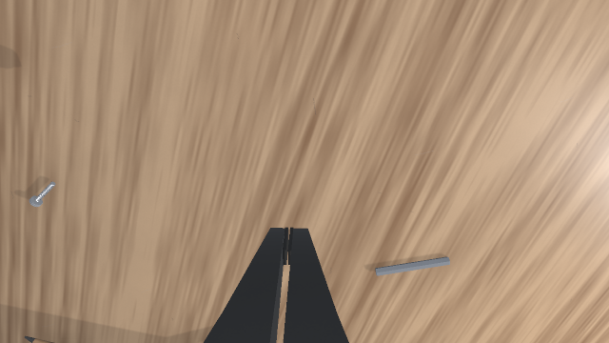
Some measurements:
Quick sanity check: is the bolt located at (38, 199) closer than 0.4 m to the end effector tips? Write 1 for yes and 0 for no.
1
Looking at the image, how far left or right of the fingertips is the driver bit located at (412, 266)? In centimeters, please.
8.2 cm right
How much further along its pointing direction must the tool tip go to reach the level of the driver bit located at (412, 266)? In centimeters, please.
about 8.0 cm
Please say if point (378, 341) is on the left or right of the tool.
right
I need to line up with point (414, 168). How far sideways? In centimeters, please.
7.5 cm right
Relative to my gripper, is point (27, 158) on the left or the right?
left
